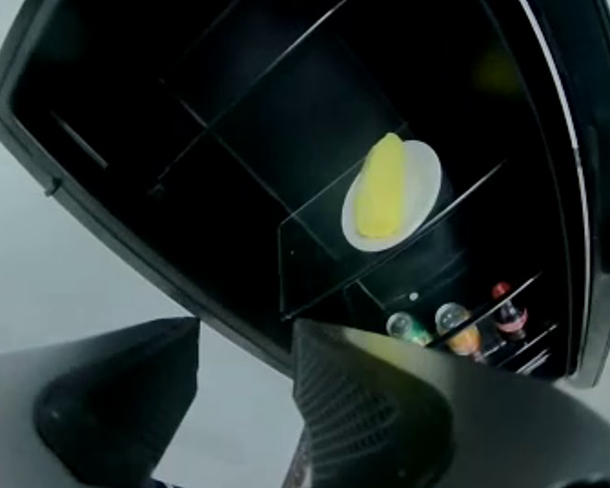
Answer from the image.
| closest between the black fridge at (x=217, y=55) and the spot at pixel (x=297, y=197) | the black fridge at (x=217, y=55) |
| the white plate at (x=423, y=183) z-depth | 280 mm |
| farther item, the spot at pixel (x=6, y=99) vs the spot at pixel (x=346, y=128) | the spot at pixel (x=346, y=128) |
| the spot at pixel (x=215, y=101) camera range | 411 mm |
